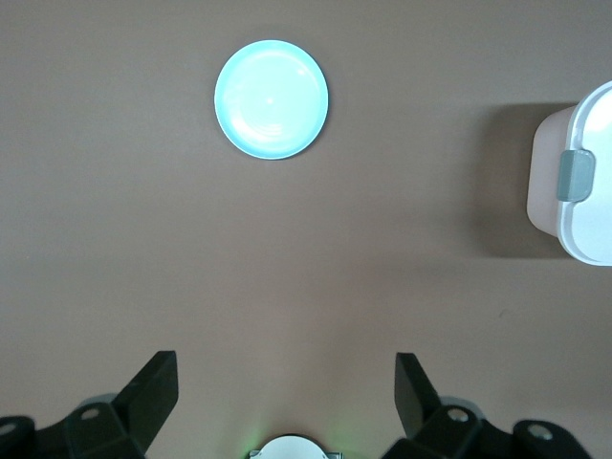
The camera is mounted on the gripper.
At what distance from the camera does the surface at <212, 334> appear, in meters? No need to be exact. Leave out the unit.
0.70
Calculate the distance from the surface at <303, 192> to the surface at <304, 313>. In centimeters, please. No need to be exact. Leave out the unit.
22
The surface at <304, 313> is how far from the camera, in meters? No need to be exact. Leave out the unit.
0.68
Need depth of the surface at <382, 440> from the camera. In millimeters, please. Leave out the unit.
730
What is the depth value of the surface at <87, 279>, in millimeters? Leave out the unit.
691
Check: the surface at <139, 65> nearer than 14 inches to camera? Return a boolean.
False
